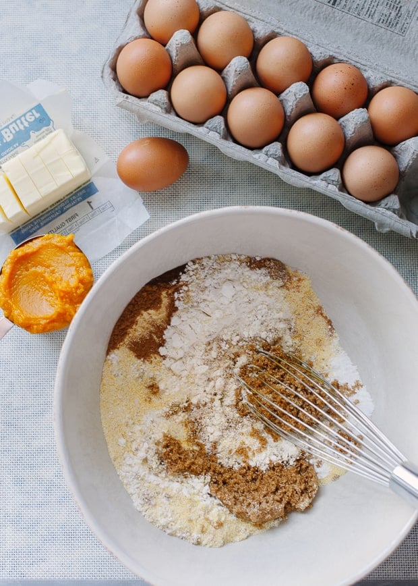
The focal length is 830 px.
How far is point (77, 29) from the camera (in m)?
0.71
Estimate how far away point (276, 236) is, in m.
0.65
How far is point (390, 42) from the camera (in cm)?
67.3
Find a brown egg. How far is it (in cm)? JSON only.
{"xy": [152, 163], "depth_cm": 66.1}
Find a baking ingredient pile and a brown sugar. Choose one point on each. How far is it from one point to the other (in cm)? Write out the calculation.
Baking ingredient pile: at (203, 396), depth ≈ 66.1 cm
Brown sugar: at (247, 483), depth ≈ 65.3 cm
Difference in the image plane ≈ 7.5 cm
Depth difference = 66.1 − 65.3 = 0.8 cm
Straight-line distance = √(difference in the image plane² + depth difference²) = √(7.5² + 0.8²) = 7.5 cm
